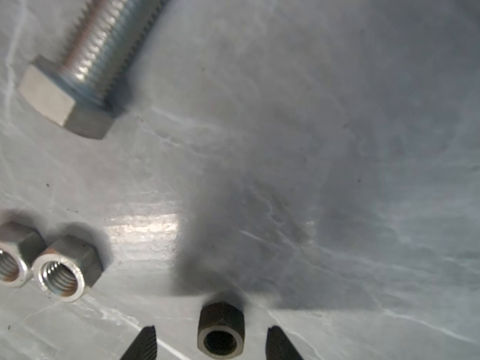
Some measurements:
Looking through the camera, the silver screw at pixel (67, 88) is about 6.3 cm away.
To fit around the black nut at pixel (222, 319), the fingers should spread 2.0 cm.
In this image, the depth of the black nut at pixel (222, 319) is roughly 10.1 cm.
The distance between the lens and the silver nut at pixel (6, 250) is 9.7 cm.
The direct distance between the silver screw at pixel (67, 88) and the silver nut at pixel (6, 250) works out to 7.4 cm.
